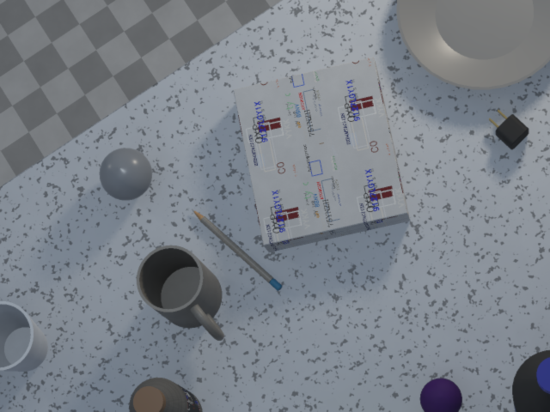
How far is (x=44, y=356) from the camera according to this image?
178.7 cm

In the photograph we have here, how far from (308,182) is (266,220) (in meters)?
0.059

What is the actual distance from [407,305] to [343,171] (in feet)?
0.509

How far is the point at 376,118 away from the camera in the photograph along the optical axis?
1.758 meters

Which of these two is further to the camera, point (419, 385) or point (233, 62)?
point (233, 62)

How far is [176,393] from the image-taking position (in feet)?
5.463

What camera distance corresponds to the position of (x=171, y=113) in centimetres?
183.6

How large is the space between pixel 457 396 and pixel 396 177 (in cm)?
23.5

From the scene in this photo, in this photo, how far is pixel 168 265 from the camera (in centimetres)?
175.9

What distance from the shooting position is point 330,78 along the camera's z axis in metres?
1.776

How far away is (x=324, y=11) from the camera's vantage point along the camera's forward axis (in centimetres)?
183.5

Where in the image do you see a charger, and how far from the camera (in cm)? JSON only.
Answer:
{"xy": [510, 130], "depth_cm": 174.6}

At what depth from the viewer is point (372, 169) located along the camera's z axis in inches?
68.74

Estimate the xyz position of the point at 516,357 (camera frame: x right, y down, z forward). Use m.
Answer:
(0.248, 0.155, 1.715)

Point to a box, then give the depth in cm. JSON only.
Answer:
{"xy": [320, 155], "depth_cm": 175.8}

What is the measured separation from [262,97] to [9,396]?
0.419 m

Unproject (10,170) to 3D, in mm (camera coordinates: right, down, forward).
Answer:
(-417, -56, 2643)
